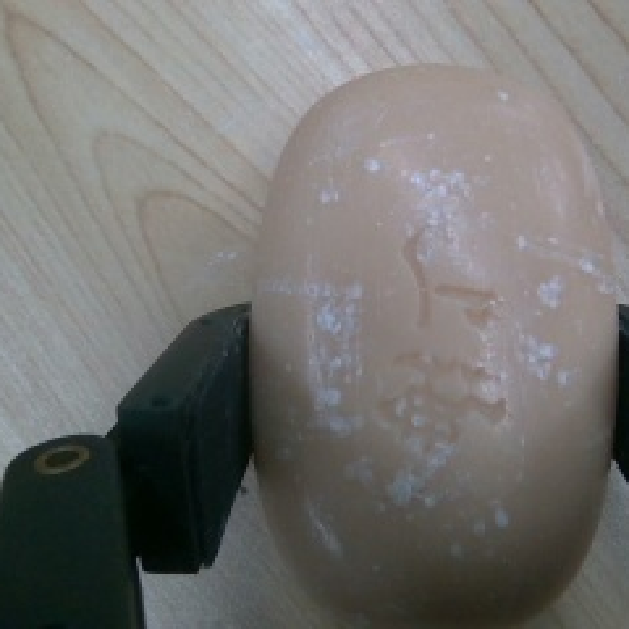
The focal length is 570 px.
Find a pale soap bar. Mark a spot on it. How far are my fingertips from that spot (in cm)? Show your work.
Where the fingertips would meet: at (426, 347), depth: about 11.2 cm
Pale soap bar: at (433, 323), depth: about 6.9 cm
Ahead = object depth - fingertip depth = 6.9 - 11.2 = -4.3 cm
Right of the fingertips: about -0.2 cm
Down from the fingertips: about -0.5 cm
Total distance = sqrt(ahead^2 + right^2 + down^2) = sqrt((-4.3)^2 + (-0.2)^2 + (-0.5)^2) = 4.3 cm
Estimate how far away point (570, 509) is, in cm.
7.3
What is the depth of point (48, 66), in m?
0.11
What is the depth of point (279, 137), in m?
0.11
